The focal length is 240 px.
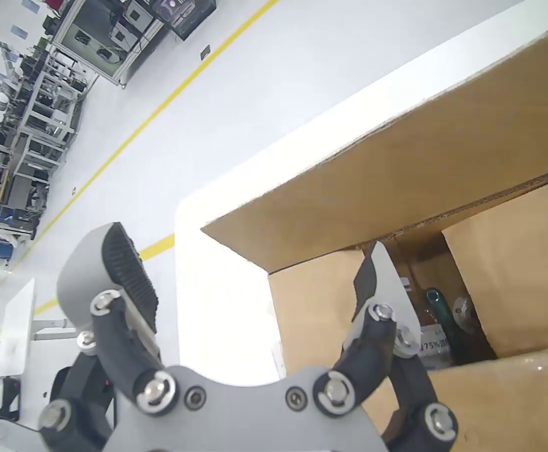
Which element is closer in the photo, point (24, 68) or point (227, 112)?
point (227, 112)

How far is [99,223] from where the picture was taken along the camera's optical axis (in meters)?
2.417

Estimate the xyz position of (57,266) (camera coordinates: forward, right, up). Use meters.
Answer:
(2.829, -2.911, -0.541)

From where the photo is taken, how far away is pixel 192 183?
169.9cm

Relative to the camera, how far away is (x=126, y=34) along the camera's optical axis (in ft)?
8.075

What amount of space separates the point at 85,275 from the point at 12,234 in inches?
265.04

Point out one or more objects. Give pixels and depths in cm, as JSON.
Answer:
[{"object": "open cardboard box", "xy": [386, 164], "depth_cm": 18.4}]

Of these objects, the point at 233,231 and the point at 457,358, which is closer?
the point at 233,231

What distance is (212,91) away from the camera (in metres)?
1.833

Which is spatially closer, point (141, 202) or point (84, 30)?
point (141, 202)

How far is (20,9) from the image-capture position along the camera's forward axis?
3.405 m

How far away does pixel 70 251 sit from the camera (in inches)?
105.49

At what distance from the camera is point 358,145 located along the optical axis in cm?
17.1

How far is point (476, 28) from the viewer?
39.2 cm

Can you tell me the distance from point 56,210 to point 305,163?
14.926 ft

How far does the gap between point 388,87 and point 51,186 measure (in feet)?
17.937

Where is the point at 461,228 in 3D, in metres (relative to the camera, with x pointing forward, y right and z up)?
(0.245, 0.185, -0.002)

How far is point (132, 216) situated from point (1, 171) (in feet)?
13.506
